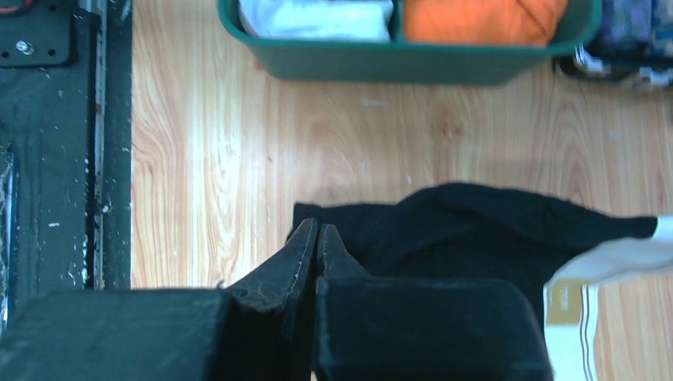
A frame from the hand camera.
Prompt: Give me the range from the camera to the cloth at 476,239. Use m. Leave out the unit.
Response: 0.227

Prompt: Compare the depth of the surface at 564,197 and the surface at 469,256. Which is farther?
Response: surface at 564,197

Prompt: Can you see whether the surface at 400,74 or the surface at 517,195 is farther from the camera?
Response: surface at 400,74

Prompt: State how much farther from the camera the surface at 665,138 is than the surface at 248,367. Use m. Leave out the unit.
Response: 0.236

